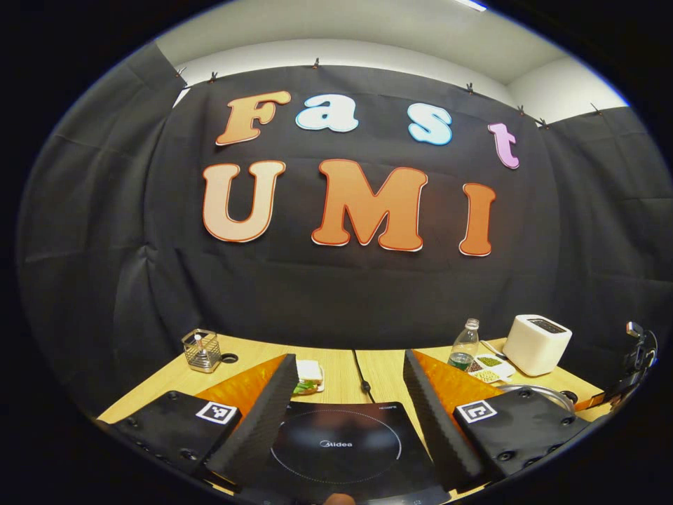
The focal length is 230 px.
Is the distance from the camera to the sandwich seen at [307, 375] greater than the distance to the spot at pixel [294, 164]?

No.

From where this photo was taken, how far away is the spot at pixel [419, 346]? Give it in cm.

71.6 cm.

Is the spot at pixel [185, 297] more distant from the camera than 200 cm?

No.

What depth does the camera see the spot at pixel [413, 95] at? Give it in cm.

66.7 cm.

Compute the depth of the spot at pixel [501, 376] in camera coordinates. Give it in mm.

373 mm.

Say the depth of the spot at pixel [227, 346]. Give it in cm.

56.1 cm.

